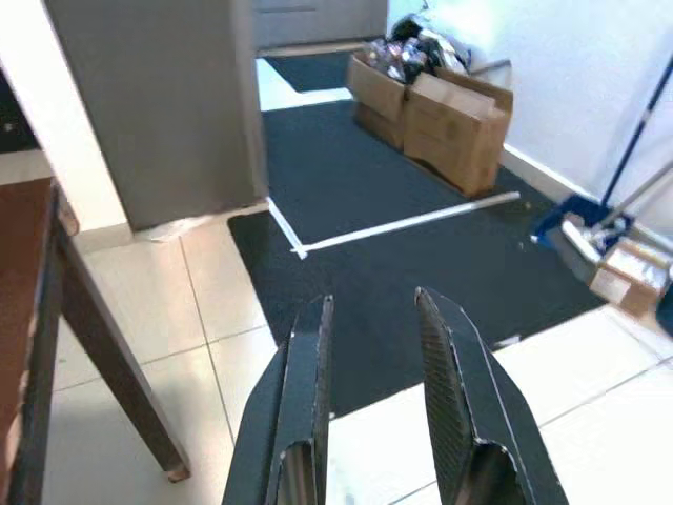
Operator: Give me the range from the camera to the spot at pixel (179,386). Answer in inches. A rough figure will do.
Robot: 39 inches.
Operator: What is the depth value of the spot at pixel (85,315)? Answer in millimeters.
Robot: 530 millimeters.
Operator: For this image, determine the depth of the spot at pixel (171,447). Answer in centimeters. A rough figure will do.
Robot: 77 centimeters.
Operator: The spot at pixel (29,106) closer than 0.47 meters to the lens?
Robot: No.
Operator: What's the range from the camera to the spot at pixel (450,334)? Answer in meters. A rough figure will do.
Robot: 0.08 meters.
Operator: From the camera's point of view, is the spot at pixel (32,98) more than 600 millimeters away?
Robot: Yes.
